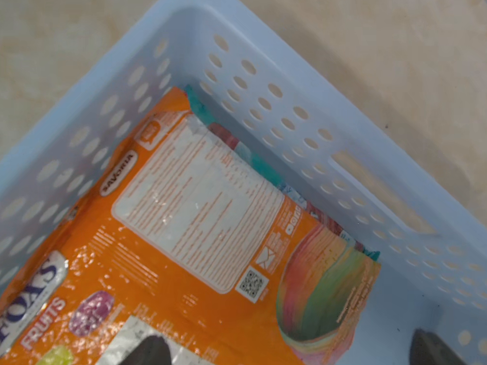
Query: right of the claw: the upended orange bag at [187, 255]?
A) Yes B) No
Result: B) No
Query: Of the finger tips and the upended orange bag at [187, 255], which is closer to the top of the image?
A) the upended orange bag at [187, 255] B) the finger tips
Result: A) the upended orange bag at [187, 255]
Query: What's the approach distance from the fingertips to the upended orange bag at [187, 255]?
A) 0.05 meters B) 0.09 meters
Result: A) 0.05 meters
